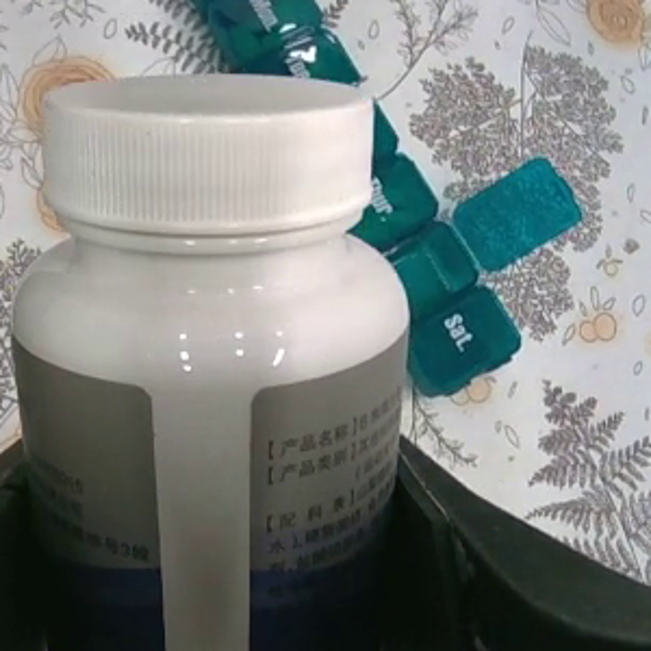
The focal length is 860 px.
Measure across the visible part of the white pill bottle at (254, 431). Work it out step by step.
Physical span ≈ 4.6 cm
Endpoints: (22, 431), (398, 431)
Span in the image = 398 − 22 = 376 px
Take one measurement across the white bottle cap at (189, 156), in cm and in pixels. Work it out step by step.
Physical span ≈ 3.6 cm
Endpoints: (44, 156), (369, 156)
Span in the image = 369 − 44 = 325 px
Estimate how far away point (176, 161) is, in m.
0.085
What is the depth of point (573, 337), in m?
0.333
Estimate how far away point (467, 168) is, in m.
0.345
